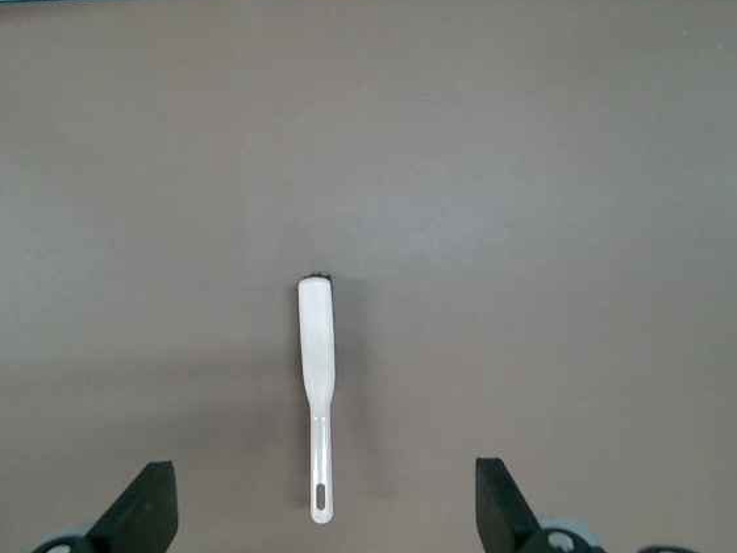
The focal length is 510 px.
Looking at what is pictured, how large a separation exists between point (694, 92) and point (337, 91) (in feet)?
1.48

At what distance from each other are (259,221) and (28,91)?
33.5cm

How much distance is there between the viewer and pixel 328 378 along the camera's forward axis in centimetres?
60.2

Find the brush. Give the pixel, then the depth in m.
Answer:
[317,386], 0.598 m

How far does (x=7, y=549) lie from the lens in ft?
2.07

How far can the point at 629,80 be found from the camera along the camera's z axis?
646 millimetres

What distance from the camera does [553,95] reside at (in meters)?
0.64

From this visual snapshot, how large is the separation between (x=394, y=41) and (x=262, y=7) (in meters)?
0.17

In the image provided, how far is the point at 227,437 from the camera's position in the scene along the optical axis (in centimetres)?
63.8

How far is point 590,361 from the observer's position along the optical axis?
0.65 meters

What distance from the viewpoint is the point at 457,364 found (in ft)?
2.11

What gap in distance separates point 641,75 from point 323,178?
422mm

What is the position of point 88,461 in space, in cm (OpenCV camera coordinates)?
(-35.6, 23.6, 63.4)

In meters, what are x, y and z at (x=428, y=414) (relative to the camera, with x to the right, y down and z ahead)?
(0.075, 0.174, 0.643)

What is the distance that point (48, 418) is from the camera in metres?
0.63
